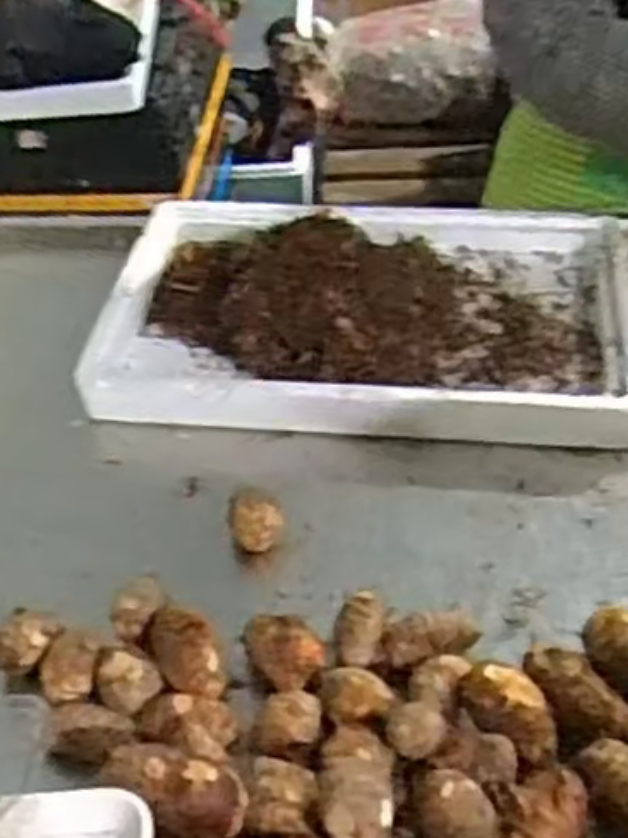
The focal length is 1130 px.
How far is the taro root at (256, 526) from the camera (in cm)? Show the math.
Endpoints: (256, 488), (256, 556)
Actual span ≈ 5.0 cm
Apparent span = 556 - 488 = 68 px
Depth = focal length × actual span / apparent span = 1130 × 5.0 / 68 = 83.1 cm
